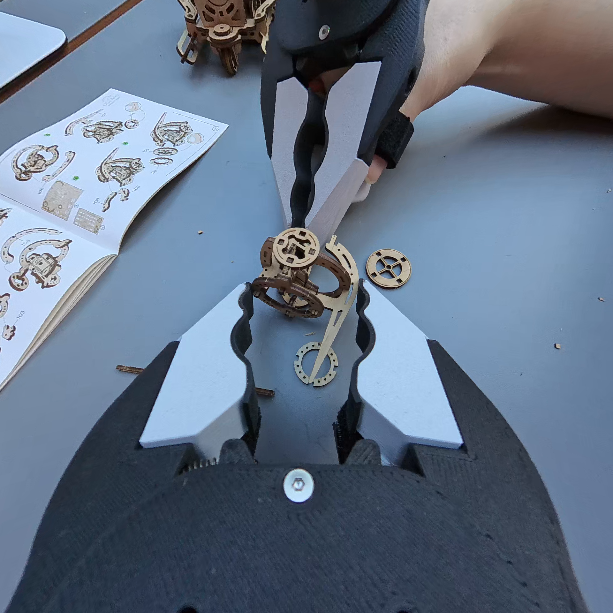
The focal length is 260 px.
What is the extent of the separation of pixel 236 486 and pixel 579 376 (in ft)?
0.64

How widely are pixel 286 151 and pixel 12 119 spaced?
29.8cm

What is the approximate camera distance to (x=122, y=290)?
17.5 centimetres

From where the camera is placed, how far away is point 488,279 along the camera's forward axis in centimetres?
17.0

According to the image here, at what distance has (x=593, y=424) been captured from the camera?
0.448ft

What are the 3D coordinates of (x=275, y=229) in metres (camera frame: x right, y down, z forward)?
(-0.023, -0.057, 0.190)

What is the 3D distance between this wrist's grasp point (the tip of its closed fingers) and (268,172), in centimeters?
11.6

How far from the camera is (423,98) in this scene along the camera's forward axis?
0.15m

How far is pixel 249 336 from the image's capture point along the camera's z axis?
0.362ft

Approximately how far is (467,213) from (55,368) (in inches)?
11.56

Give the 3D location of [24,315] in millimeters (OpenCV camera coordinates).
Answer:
(-178, 6, 162)

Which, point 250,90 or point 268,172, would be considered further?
point 250,90

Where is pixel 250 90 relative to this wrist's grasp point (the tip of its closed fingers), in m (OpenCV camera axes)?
(-0.054, -0.197, 0.099)

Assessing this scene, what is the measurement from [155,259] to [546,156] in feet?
1.03

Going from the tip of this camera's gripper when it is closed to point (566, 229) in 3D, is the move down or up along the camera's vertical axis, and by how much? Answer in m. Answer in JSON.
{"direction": "up", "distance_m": 0.040}

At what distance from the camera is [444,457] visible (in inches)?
2.29

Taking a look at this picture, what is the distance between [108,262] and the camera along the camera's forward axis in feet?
0.59

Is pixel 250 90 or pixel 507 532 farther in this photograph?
pixel 250 90

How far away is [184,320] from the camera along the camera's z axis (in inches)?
6.53

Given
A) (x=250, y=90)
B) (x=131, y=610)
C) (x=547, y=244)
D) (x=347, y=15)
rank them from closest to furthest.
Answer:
(x=131, y=610) → (x=347, y=15) → (x=547, y=244) → (x=250, y=90)

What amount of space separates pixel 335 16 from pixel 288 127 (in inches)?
1.98

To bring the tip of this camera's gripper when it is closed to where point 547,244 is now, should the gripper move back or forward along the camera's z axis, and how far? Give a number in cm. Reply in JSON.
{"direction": "forward", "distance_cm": 2.5}

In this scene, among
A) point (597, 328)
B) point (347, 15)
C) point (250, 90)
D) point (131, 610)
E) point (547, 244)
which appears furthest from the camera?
point (250, 90)

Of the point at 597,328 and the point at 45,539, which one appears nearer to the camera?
the point at 45,539

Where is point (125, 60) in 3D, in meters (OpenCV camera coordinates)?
(-0.195, -0.265, 0.277)

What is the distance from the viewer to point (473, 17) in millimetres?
153

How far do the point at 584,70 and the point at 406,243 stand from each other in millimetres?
172
